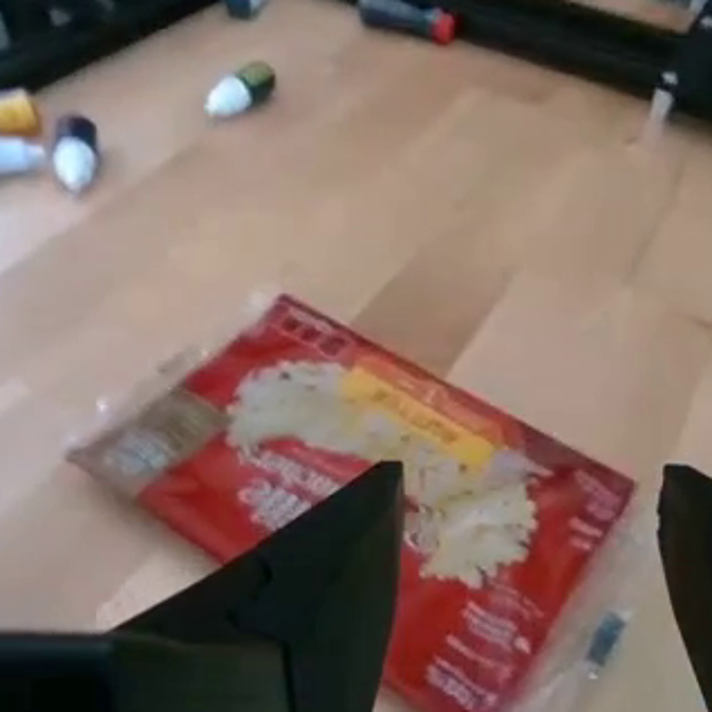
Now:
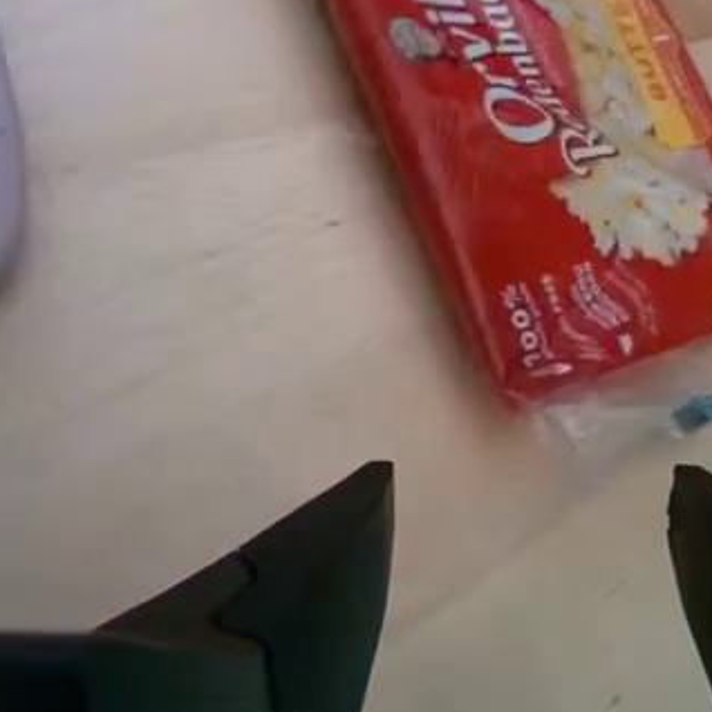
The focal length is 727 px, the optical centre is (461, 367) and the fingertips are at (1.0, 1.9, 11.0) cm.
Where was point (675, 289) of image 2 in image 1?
[537, 571]
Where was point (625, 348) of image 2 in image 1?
[524, 648]
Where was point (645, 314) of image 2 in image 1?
[526, 608]
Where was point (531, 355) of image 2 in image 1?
[470, 702]
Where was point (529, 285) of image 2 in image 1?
[441, 653]
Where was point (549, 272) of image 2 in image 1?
[449, 632]
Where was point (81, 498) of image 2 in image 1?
out of view
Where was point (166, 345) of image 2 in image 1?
out of view
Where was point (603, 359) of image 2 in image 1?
[512, 672]
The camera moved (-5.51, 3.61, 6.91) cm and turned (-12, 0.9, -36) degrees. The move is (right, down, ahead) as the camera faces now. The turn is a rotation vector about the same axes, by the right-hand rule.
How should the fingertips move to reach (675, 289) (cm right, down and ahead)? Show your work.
Match in image 1: (537, 571)
Lens distortion: small
Without the rotation = (537, 571) rotated by (12, -0.9, 36) degrees = (440, 425)
Disparity in x = 440 - 675 = -235 px
Pixels from centre = 440 - 461 = -21 px
Depth = (focal length × move right - pixels from centre × move ahead) / disparity = (727 × (-5.51) - (-21) × 6.91) / (-235) = (-4005.77 - (-145.11)) / (-235) = -3860.66 / (-235) = 16.4 cm
Right of the camera = (x - centre x) × depth / focal length = (675 - 461) × 16.4 / 727 = 4.8 cm
Down from the camera = (y - centre y) × depth / focal length = (289 - 367) × 16.4 / 727 = -1.8 cm
Offset = (right, down, depth) - fingertips = (4.8, -1.8, 16.4) - (1.0, 1.9, 11.0) = (3.8, -3.7, 5.4) cm
If I closed now, would that point be between the fingertips? no
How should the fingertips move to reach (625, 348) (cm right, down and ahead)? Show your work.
Match in image 1: (524, 648)
Lens distortion: small
Without the rotation = (524, 648) rotated by (12, -0.9, 36) degrees = (387, 474)
Disparity in x = 387 - 625 = -238 px
Pixels from centre = 387 - 461 = -74 px
Depth = (focal length × move right - pixels from centre × move ahead) / disparity = (727 × (-5.51) - (-74) × 6.91) / (-238) = (-4005.77 - (-511.34)) / (-238) = -3494.43 / (-238) = 14.7 cm
Right of the camera = (x - centre x) × depth / focal length = (625 - 461) × 14.7 / 727 = 3.3 cm
Down from the camera = (y - centre y) × depth / focal length = (348 - 367) × 14.7 / 727 = -0.4 cm
Offset = (right, down, depth) - fingertips = (3.3, -0.4, 14.7) - (1.0, 1.9, 11.0) = (2.3, -2.3, 3.7) cm
If I closed now, would that point be between the fingertips? no
